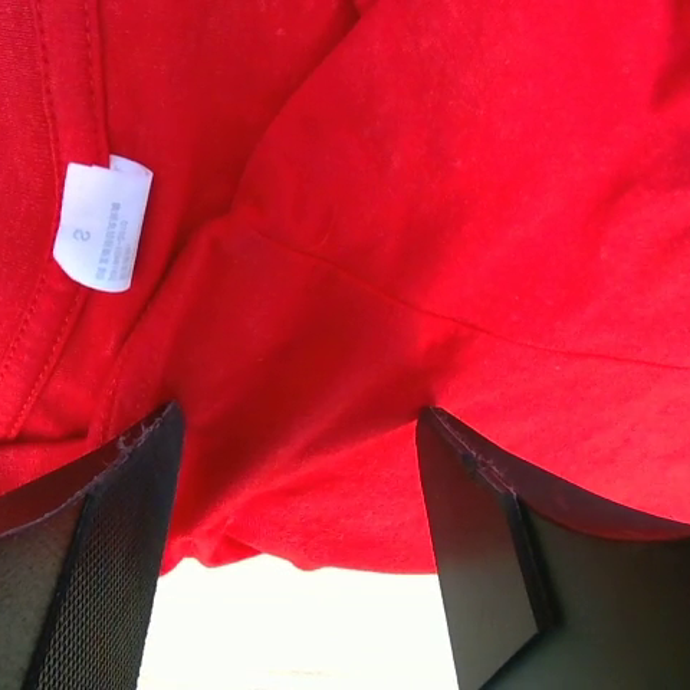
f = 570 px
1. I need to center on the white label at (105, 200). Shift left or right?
left
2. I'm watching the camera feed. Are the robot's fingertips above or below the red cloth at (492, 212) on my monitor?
below
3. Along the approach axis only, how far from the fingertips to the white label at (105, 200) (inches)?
0.7 in
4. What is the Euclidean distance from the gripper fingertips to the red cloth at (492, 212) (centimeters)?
7.0 cm
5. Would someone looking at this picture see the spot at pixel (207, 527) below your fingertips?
yes
